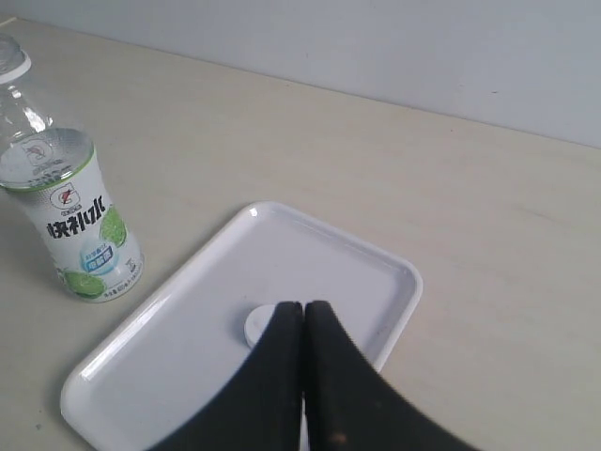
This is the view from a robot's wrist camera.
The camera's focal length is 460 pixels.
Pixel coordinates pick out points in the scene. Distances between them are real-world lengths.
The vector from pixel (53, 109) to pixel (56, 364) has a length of 8 inches.
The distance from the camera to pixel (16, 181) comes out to 13 inches.
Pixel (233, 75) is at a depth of 28 inches.
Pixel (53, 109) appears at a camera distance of 13 inches.
